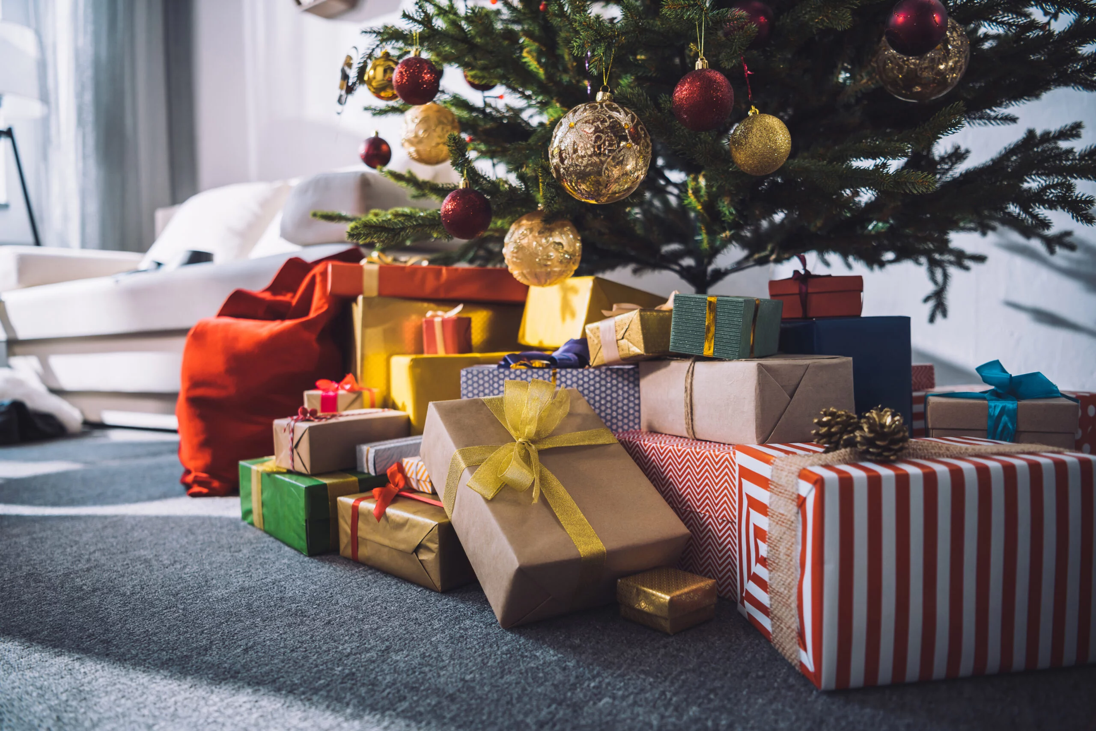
width of the brown kraft paper gift box at (533, 530): 9.3 inches
true distance the navy blue gift box at (588, 382) to the red gift box at (427, 282): 18.3 inches
length (the navy blue gift box at (588, 382)): 9.7 inches
length of the red gift box at (427, 282): 14.0 inches
the brown kraft paper gift box at (533, 530) depth: 35.5 inches
